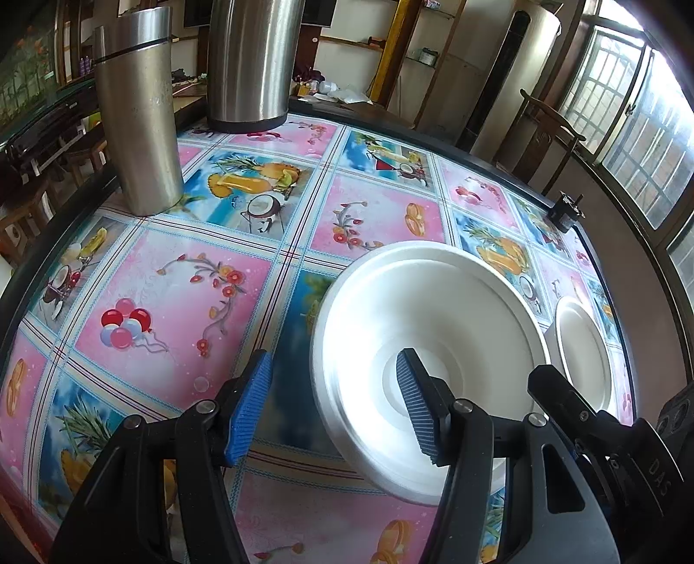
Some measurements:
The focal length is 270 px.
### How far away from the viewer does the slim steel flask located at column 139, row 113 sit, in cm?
roughly 12.6 cm

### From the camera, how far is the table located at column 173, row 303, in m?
roughly 0.161 m

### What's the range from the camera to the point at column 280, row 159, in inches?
roughly 11.1 in

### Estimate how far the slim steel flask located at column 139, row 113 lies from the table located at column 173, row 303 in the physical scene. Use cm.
roughly 14.7 cm

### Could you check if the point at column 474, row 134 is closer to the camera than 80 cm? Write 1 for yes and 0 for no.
0

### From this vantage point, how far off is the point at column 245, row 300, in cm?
roughly 17.6 cm

